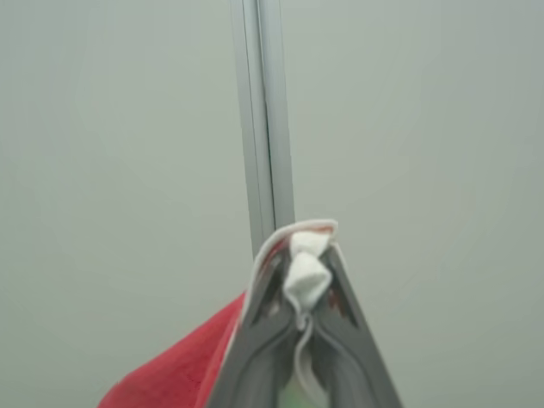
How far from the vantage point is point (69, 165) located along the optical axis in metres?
0.738

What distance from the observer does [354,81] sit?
0.582 meters

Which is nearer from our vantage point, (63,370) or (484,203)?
(484,203)

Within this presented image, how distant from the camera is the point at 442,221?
549mm

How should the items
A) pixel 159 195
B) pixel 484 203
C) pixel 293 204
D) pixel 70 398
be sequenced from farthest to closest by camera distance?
1. pixel 70 398
2. pixel 159 195
3. pixel 293 204
4. pixel 484 203

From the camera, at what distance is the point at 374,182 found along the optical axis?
1.900 feet

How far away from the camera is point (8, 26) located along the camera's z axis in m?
0.766

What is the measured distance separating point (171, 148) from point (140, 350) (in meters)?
0.340

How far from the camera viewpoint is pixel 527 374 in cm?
51.8

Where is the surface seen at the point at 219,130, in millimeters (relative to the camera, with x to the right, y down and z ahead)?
(-78, -110, 654)

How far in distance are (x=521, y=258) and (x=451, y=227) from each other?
97 mm

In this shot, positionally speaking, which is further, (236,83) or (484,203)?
(236,83)

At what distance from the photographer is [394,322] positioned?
1.893 ft

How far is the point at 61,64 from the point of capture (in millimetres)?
736

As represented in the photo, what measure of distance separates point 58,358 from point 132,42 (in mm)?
558

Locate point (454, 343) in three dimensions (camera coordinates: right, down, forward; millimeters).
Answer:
(253, 192, 550)

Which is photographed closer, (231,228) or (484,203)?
(484,203)

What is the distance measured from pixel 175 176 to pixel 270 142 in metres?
0.161

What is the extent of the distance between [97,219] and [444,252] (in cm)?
55.1

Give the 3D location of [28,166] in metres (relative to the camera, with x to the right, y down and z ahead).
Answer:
(-0.416, -0.063, 0.762)

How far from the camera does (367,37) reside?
57.2 cm

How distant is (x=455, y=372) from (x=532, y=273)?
172mm

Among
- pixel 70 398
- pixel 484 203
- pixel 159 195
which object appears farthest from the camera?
pixel 70 398
